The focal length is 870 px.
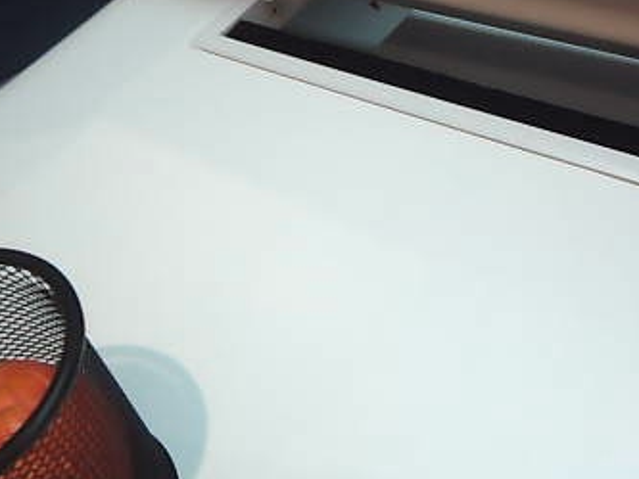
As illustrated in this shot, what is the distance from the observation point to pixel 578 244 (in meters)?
0.344

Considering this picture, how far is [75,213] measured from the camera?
42.2 centimetres

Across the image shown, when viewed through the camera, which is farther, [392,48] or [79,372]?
[392,48]

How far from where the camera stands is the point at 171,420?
328mm

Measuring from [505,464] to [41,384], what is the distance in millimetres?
151

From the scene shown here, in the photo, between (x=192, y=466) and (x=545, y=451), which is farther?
(x=192, y=466)

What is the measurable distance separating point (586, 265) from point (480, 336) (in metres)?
0.051

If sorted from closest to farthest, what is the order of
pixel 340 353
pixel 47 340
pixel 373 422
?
pixel 47 340 < pixel 373 422 < pixel 340 353

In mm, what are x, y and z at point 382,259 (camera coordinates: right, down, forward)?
(26, 8, 360)

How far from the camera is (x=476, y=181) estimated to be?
1.244 feet

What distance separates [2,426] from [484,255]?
7.59 inches

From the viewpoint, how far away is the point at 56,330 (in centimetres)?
26.9

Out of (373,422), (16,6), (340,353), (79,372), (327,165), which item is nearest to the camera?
(79,372)

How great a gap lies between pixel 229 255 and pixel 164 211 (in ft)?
0.160

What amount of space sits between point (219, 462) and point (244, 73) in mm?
233

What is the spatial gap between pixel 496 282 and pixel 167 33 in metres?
0.273

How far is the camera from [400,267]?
1.166 ft

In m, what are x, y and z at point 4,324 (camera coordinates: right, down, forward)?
(-0.102, 0.028, 0.278)

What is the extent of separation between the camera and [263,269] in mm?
370

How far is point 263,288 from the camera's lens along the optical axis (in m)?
0.363

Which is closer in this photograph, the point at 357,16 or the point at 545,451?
the point at 545,451

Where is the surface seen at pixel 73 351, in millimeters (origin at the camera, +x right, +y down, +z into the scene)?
(-65, 30, 230)

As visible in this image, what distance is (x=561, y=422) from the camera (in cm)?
29.4
